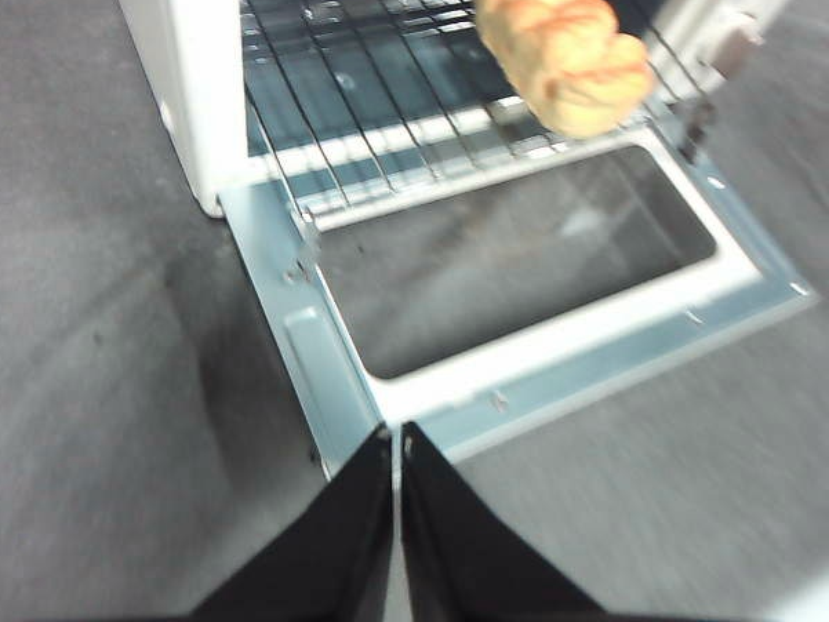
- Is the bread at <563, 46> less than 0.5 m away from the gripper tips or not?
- Yes.
